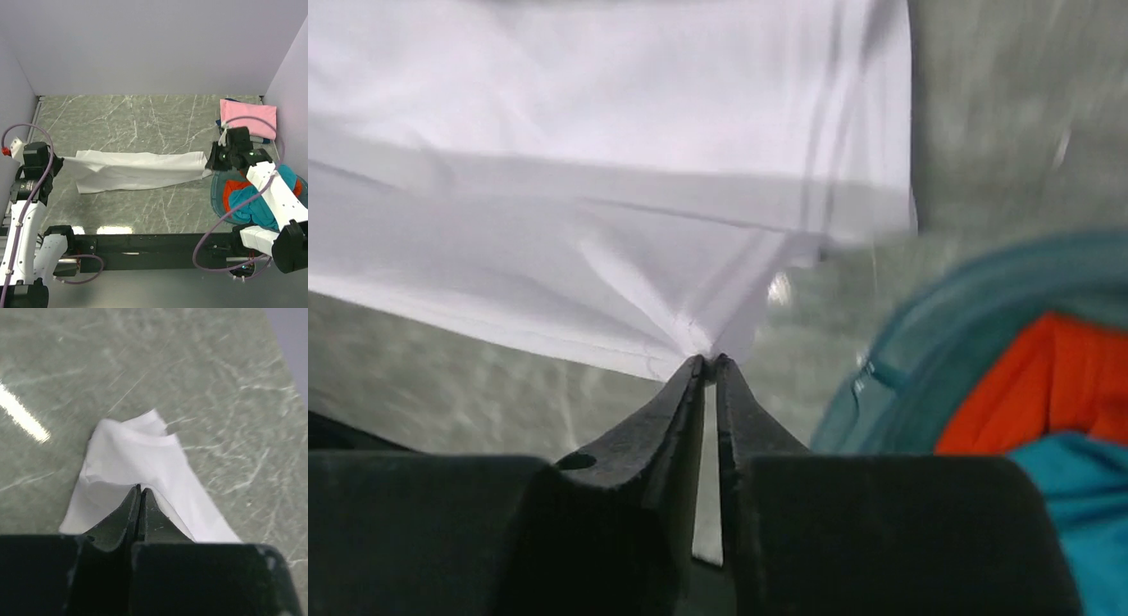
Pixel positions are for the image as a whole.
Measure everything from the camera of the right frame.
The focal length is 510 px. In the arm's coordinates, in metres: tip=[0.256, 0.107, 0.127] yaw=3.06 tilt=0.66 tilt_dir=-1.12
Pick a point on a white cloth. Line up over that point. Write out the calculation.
White cloth: pixel (602, 179)
Where the gripper would land: (809, 271)
Error right in the image: about -0.117 m
Error up in the image: about 0.043 m
Image right, in the arm's axes = (cos(yaw), sin(yaw)) = (cos(3.06), sin(3.06)) = (-0.997, 0.082)
Image up, in the arm's axes = (-sin(yaw), cos(yaw)) = (-0.082, -0.997)
Move = error right * image right + error up * image up = -0.117 * (-0.997, 0.082) + 0.043 * (-0.082, -0.997) = (0.113, -0.052) m
Goal = tip + move = (0.256, 0.107) + (0.113, -0.052) = (0.369, 0.055) m
Length of the move = sqrt(0.113^2 + (-0.052)^2) = 0.124 m
Lined up before moving (within 0.02 m)? 0.124 >= 0.02, so no
